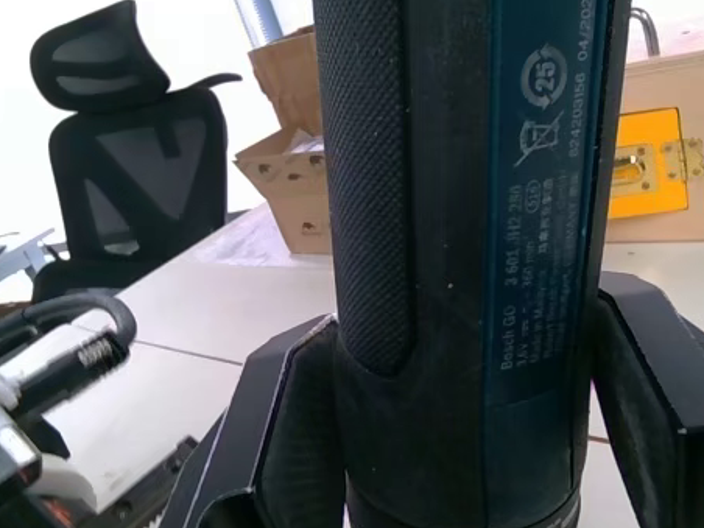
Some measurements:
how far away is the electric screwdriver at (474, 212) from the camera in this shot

About 6 centimeters.

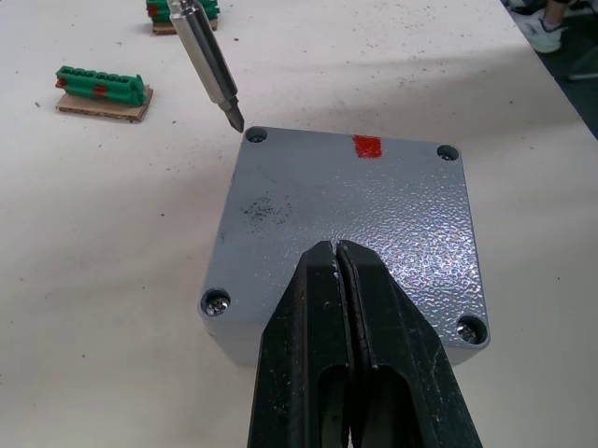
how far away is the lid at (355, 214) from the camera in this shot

About 11 centimeters.

